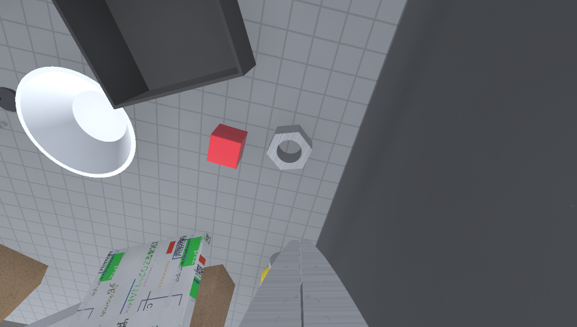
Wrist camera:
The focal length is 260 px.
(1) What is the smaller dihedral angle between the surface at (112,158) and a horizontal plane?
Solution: Approximately 53 degrees.
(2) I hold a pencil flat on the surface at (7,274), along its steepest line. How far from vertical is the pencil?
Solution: Approximately 0 degrees.
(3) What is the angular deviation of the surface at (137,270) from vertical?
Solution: Approximately 13 degrees.
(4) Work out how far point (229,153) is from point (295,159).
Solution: Approximately 0.06 meters.
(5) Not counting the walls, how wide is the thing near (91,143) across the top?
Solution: Approximately 0.10 meters.
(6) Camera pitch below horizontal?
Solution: Approximately 61 degrees.
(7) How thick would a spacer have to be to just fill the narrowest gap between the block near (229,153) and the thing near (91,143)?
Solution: Approximately 0.06 meters.
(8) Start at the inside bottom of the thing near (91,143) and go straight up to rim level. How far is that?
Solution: Approximately 0.03 meters.
